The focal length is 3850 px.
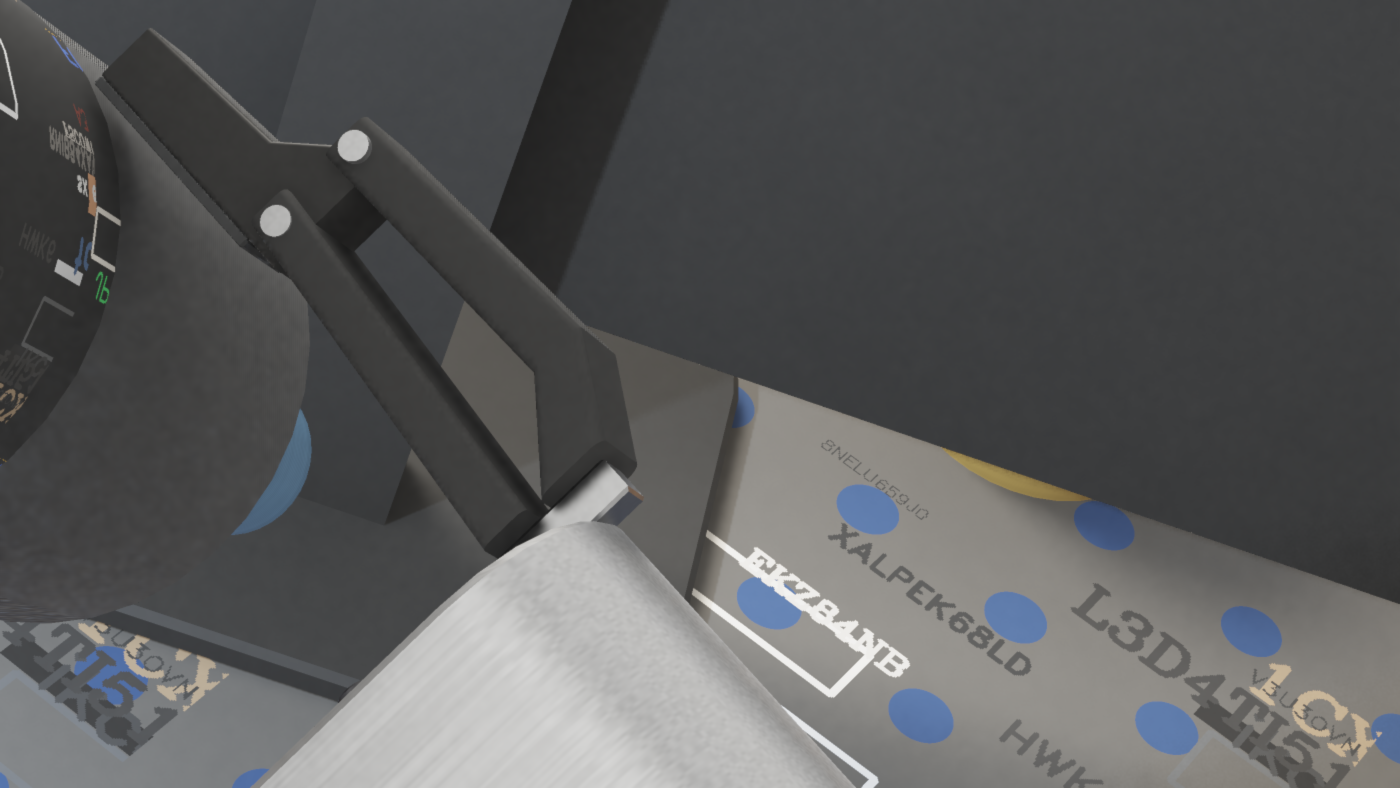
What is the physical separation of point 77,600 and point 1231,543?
0.44m

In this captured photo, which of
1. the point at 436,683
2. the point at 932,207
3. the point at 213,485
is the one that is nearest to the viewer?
the point at 436,683

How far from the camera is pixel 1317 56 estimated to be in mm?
877

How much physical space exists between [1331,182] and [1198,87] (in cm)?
4.1

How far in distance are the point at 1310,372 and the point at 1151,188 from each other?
0.223 feet

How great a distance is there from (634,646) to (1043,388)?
471 millimetres

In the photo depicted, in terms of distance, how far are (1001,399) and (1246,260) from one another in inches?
3.06

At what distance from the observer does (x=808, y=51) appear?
0.90m

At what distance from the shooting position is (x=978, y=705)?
102.6 cm

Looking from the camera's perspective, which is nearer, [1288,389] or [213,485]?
[213,485]

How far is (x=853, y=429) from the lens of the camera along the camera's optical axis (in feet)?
3.56

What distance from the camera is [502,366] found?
41.21 inches

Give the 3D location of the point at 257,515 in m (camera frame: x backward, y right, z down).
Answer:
(-0.698, -0.080, 0.022)

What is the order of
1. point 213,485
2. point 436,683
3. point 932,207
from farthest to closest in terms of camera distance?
point 932,207 > point 213,485 > point 436,683

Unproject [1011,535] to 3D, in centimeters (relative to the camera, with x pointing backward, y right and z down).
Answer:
(-107.4, 8.7, 4.0)

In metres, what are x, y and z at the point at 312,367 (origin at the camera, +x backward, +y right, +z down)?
(-0.960, -0.097, -0.007)

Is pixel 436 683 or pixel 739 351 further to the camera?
pixel 739 351

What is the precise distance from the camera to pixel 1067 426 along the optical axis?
3.172ft

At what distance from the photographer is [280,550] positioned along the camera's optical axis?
0.98m

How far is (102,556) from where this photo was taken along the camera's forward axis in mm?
596

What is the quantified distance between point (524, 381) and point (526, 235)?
0.321 ft

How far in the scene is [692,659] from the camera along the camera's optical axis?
1.648ft
